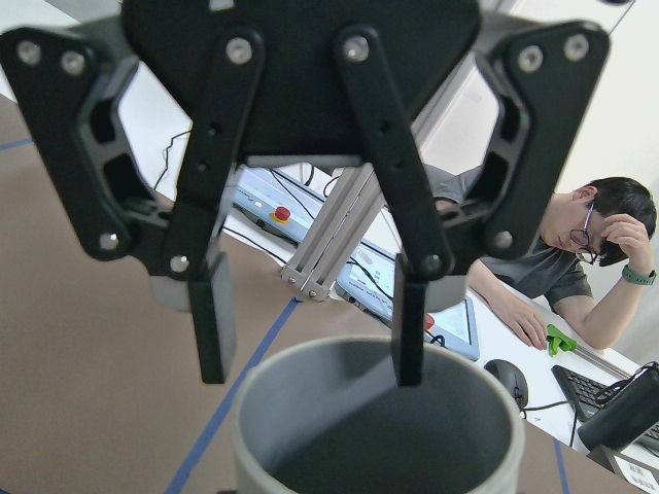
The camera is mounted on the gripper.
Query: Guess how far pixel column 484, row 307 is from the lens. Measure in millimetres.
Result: Maybe 1113 mm.
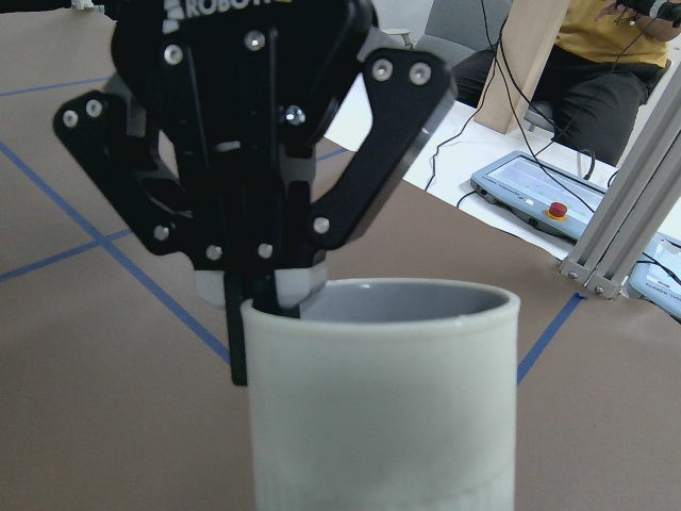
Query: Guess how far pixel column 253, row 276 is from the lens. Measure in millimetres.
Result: Maybe 152 mm.
